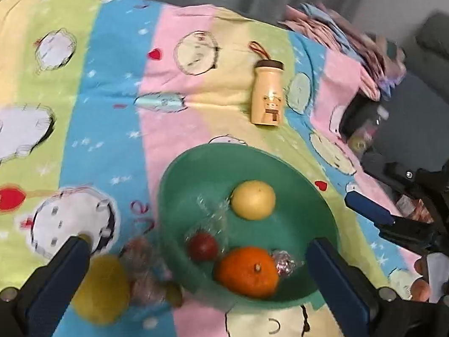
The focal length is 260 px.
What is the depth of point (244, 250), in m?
0.25
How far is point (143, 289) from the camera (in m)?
0.21
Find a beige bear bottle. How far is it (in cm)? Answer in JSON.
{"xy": [266, 96], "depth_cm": 50.6}
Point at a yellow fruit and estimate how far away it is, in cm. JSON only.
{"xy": [253, 199], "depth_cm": 31.4}
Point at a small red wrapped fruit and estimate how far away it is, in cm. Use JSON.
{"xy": [202, 246], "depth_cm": 26.3}
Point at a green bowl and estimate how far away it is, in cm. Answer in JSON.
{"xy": [183, 193], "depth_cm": 31.1}
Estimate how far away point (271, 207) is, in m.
0.32
